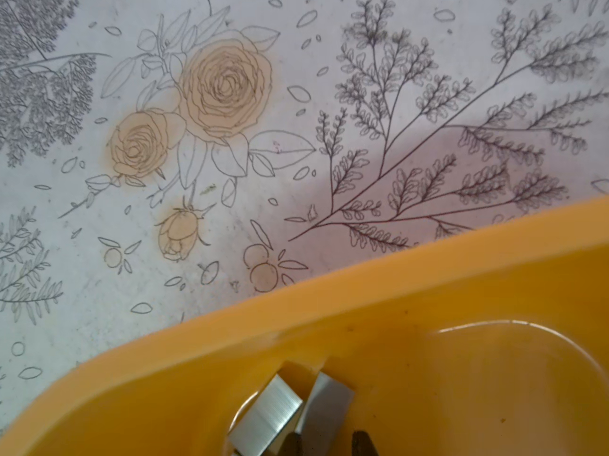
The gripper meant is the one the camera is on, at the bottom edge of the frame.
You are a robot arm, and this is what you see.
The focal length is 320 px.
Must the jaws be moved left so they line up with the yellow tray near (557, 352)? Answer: nope
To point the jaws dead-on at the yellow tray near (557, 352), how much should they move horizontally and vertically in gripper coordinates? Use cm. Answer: 6.9 centimeters to the right, 2.5 centimeters up
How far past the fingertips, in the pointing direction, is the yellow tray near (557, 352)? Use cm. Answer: approx. 1.1 centimeters
